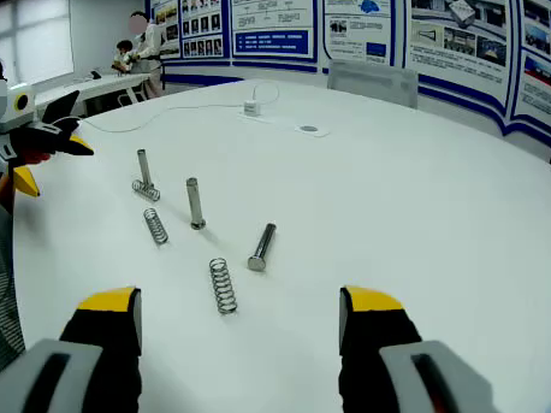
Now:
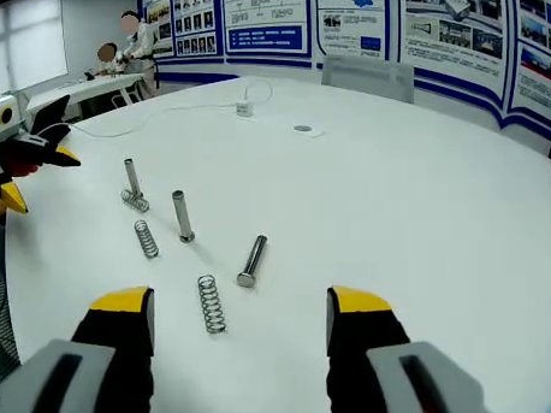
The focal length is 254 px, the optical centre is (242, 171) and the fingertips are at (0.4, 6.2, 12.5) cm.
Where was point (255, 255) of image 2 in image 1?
[265, 242]
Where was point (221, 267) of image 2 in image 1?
[232, 252]
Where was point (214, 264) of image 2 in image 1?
[225, 249]
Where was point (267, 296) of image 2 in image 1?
[277, 280]
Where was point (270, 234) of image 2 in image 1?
[278, 223]
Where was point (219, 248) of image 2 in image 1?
[229, 235]
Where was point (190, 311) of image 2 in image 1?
[201, 292]
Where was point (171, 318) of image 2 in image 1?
[181, 301]
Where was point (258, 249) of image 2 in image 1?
[267, 236]
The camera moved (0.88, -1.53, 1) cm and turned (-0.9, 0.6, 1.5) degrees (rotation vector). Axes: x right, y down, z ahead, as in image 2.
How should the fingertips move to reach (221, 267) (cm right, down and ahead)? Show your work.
Same point in image 1: (232, 252)
Lens distortion: too large to triangulate
Depth by eye ≈ 22.7 cm
Right of the camera ≈ -1.9 cm
Down from the camera ≈ 9.1 cm
From the fingertips = (right, down, depth) - fingertips = (-1.9, 9.1, 22.7) - (0.4, 6.2, 12.5) = (-2.3, 2.9, 10.2) cm
Is that point where the fingertips would close? no
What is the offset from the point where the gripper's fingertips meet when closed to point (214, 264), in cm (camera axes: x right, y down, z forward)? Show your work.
Same point in image 1: (225, 249)
Lens distortion: too large to triangulate
Depth by eye ≈ 23.2 cm
Right of the camera ≈ -2.6 cm
Down from the camera ≈ 9.0 cm
From the fingertips = (right, down, depth) - fingertips = (-2.6, 9.0, 23.2) - (0.4, 6.2, 12.5) = (-3.0, 2.8, 10.7) cm
Is that point where the fingertips would close? no
